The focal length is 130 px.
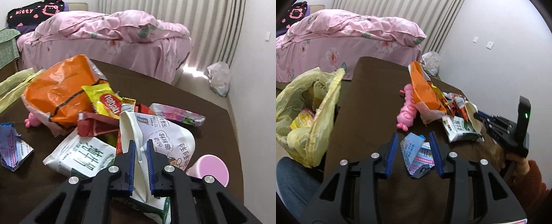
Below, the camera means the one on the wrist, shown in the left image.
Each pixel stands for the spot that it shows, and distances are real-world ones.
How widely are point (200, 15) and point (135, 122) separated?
2.215m

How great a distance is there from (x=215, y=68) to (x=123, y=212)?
5.841 ft

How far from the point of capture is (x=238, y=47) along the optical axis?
51.88 inches

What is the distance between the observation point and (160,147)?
0.126 meters

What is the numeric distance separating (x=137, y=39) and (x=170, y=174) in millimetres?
447

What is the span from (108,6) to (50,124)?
2836mm

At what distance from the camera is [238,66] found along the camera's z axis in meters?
1.227

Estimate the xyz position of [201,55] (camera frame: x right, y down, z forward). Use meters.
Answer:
(1.042, -0.931, 1.785)

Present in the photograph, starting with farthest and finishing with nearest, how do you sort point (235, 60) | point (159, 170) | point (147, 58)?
point (235, 60) > point (147, 58) > point (159, 170)

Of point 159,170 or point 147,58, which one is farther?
point 147,58

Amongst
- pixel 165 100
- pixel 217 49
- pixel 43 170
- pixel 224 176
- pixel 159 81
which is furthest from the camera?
pixel 217 49

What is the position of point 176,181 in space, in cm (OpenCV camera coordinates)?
(2.2, 4.0, 6.5)

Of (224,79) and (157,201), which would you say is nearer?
(157,201)

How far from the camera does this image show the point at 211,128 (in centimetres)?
27.4

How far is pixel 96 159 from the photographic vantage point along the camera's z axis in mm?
142

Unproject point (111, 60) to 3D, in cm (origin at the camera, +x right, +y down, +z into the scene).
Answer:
(-11.4, -21.6, 51.0)

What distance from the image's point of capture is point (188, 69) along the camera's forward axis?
1.972 meters

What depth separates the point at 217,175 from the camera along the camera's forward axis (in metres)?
0.111

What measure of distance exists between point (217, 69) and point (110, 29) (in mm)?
1484

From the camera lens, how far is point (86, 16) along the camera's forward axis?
57.6 cm

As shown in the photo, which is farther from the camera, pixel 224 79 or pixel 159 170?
pixel 224 79

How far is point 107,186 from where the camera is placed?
0.202 ft

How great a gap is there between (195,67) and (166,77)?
5.679 feet
